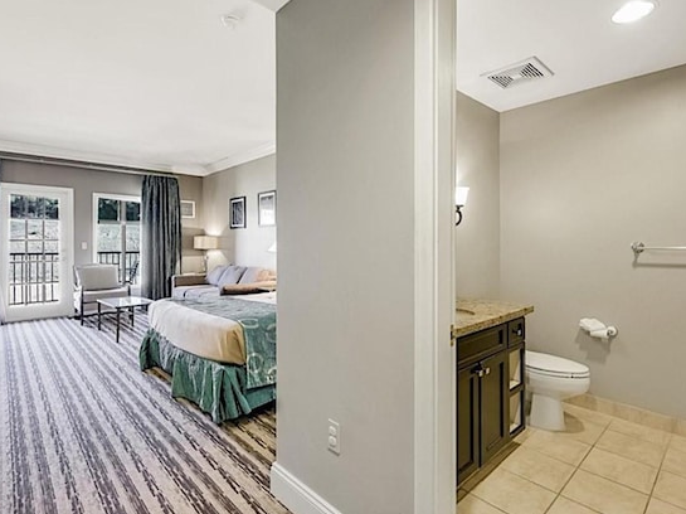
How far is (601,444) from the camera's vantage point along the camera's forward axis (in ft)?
7.88

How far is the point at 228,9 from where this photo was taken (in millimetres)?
2264

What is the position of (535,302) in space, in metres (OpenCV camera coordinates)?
(1.56, 0.37, 3.12)

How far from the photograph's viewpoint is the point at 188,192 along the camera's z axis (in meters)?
7.40

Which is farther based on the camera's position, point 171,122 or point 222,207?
point 222,207

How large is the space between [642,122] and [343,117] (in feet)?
7.49

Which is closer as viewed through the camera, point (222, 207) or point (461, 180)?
point (461, 180)

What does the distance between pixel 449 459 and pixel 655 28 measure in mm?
2435

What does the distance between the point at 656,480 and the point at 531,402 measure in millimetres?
747

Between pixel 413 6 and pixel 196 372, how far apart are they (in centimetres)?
267

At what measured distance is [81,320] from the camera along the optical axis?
567 centimetres

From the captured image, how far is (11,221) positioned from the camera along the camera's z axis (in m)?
5.76

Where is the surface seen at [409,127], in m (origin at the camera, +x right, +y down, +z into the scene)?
(0.23, -0.44, 1.30)

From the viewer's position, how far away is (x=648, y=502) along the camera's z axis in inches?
73.5

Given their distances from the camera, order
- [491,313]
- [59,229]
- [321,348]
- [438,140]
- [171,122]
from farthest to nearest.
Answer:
[59,229] > [171,122] > [491,313] > [321,348] > [438,140]

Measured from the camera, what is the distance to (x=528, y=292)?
3157mm

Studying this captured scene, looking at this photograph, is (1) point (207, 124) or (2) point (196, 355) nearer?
(2) point (196, 355)

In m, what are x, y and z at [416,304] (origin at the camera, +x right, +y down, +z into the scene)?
(0.25, 0.16, 1.30)

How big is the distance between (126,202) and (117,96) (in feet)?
11.4

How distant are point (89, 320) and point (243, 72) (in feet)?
15.5

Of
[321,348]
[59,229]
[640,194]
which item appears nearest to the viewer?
[321,348]

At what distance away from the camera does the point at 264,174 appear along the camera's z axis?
5992mm

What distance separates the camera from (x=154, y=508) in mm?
1846
